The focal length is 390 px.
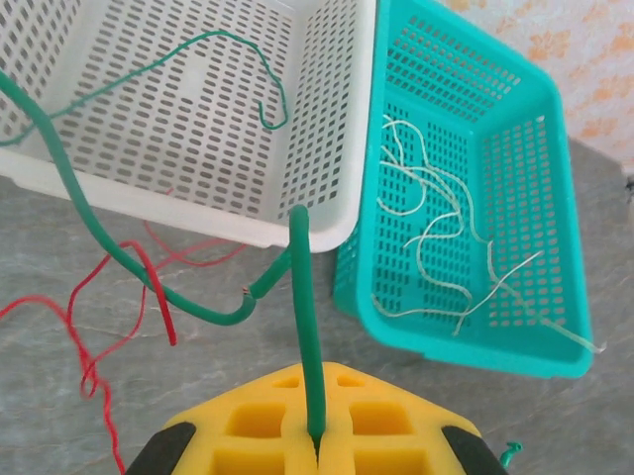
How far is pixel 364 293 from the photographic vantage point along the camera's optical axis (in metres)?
0.268

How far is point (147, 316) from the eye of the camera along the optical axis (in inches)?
11.84

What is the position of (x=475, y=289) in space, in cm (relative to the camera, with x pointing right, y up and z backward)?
(19.1, -6.0, -45.7)

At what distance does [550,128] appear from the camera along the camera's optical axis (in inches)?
17.74

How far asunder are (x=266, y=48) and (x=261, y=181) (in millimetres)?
154

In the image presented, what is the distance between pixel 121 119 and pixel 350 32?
216 mm

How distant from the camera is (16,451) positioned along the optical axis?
9.75 inches

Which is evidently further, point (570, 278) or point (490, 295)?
point (490, 295)

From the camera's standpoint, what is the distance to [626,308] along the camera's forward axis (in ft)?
1.958

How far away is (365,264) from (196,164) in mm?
176

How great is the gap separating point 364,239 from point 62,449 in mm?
248

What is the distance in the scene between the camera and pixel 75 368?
0.893 feet

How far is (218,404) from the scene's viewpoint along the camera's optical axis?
0.071 meters

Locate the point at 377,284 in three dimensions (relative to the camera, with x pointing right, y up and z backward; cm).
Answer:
(6.8, -4.8, -40.3)

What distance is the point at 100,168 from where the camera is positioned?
1.012 feet

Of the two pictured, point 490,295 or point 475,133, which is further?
point 475,133

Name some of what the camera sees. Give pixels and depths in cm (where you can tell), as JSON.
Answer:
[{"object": "cream-white cables", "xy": [436, 228]}, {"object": "teal basket", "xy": [466, 351], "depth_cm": 29.5}, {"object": "green cable", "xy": [301, 297]}]

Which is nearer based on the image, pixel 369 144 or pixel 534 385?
pixel 369 144
